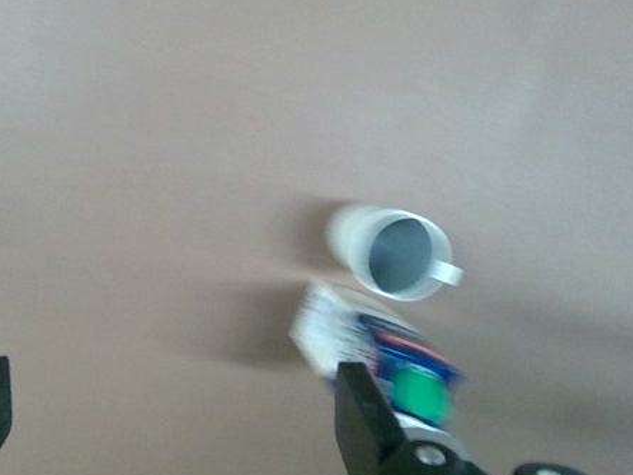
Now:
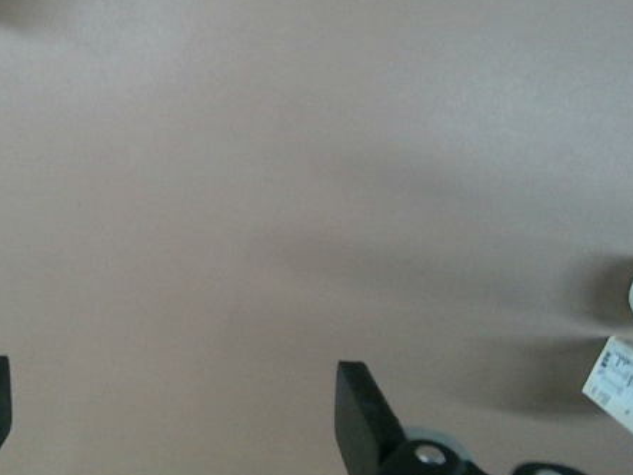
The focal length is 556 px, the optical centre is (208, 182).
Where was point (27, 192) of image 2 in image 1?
out of view
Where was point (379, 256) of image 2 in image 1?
[85, 197]
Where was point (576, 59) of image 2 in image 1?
[265, 3]
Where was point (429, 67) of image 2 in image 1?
[126, 7]
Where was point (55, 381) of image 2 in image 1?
out of view
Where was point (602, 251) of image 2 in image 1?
[303, 192]
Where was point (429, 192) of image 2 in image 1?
[132, 131]
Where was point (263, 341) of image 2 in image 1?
out of view
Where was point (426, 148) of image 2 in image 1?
[127, 86]
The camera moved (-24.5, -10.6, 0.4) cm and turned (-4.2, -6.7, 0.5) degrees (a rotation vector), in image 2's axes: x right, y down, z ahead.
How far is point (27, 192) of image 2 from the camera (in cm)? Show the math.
Match in image 1: out of view, so can't triangulate
Depth ≈ 60.6 cm
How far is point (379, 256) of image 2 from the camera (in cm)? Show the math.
Match in image 1: (85, 197)
Lens distortion: small
Without the rotation = (85, 197) rotated by (4.2, 6.7, -0.5) degrees = (152, 157)
Disparity in x = 152 − 379 = -227 px
Pixels from centre = 152 − 208 = -56 px
Depth = (focal length × move right − pixels from centre × move ahead) / disparity = (556 × (-24.5) − (-56) × 0.4) / (-227) = (-13622 − (-22.4)) / (-227) = -13599.6 / (-227) = 59.9 cm
